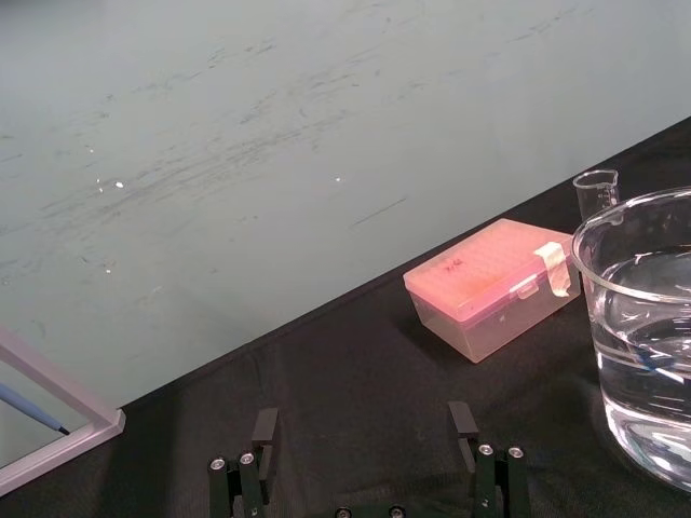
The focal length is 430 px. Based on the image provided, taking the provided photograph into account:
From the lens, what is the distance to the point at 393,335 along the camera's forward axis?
1.183ft

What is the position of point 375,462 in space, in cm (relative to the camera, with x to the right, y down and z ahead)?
(1.6, 12.5, 26.2)

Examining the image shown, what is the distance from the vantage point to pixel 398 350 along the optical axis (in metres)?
0.342

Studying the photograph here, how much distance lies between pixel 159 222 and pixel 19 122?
0.194 metres

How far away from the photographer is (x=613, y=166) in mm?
484

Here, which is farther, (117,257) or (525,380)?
(117,257)

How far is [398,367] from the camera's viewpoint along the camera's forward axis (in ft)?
1.067

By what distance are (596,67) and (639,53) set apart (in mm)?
96

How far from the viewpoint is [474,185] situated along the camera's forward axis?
2.521 feet

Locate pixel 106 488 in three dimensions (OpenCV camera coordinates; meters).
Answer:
(-0.191, 0.181, 0.334)

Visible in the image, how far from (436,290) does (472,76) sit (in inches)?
20.79

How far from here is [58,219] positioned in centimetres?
55.8

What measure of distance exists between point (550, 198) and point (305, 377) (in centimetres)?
32.5

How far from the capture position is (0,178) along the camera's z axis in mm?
518

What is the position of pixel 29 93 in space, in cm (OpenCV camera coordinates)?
(-37.5, -19.5, 49.8)

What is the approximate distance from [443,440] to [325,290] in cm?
49.5

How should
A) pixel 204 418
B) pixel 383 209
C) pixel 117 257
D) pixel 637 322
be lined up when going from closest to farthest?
pixel 637 322 < pixel 204 418 < pixel 117 257 < pixel 383 209

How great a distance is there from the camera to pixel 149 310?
653 millimetres

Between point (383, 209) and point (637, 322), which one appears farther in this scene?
point (383, 209)

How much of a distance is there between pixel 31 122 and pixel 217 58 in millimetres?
236

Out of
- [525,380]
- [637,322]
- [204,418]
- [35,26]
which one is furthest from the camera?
[35,26]

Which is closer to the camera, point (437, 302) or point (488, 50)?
point (437, 302)

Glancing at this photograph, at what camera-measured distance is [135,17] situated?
1.672 ft
